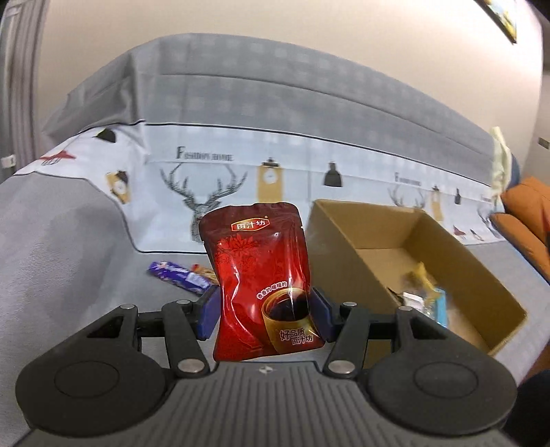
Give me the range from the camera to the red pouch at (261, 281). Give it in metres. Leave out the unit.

0.151

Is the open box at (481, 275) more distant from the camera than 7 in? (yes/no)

Yes.

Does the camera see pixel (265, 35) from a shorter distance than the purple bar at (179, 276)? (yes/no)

No.

